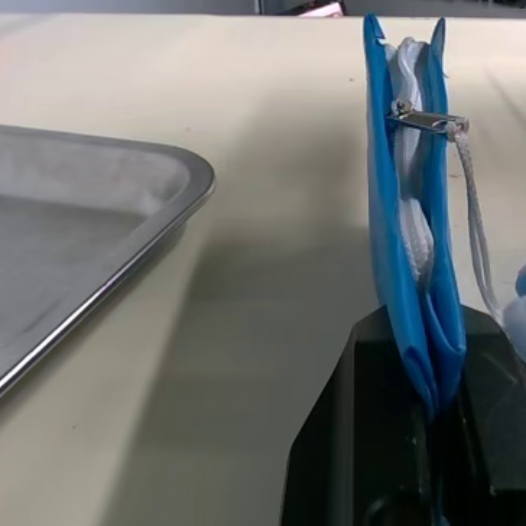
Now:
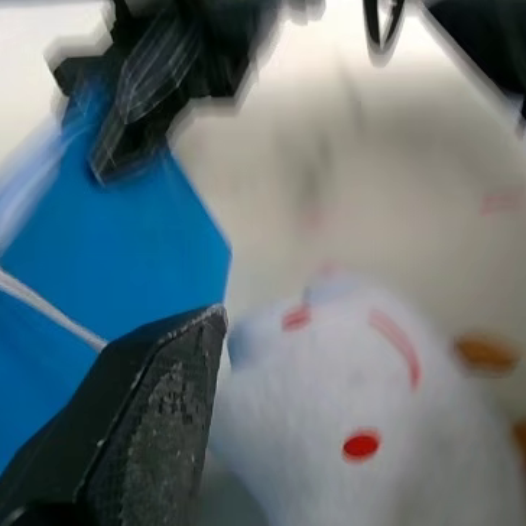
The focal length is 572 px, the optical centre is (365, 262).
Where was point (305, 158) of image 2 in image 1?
[513, 154]
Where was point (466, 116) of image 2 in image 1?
out of view
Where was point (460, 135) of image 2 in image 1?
out of view
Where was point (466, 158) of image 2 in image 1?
out of view
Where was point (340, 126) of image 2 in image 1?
out of view
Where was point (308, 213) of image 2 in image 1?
out of view
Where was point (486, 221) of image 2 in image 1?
out of view
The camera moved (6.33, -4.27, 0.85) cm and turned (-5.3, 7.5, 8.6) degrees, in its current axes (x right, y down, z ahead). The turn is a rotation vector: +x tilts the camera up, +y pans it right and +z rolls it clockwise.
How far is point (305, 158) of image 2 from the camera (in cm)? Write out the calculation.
In image 1: (513, 154)
Lens distortion: small
Corrected for the turn = (513, 154) rotated by (5.3, -7.5, -8.6) degrees = (416, 86)
Shift in x = 416 − 305 = 111 px
Pixels from centre = 416 − 365 = 51 px
Depth = (focal length × move right − pixels from centre × move ahead) ÷ shift = (572 × 6.33 − 51 × 0.85) ÷ 111 = (3620.76 − 43.35) ÷ 111 = 3577.41 ÷ 111 = 32.2 cm
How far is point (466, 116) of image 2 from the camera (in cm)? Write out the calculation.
In image 1: out of view, so can't triangulate
Depth ≈ 35.0 cm
